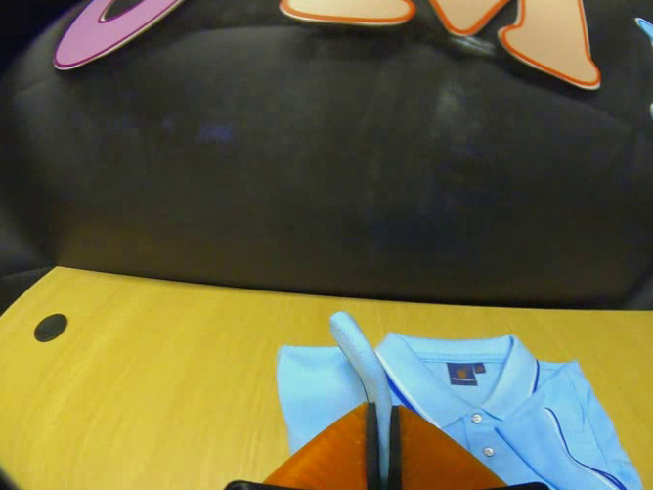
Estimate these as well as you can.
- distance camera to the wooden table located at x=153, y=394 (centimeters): 18.7
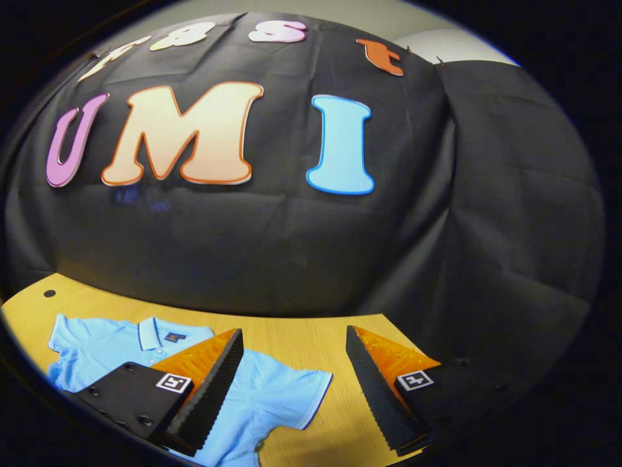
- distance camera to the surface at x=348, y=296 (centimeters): 52.8
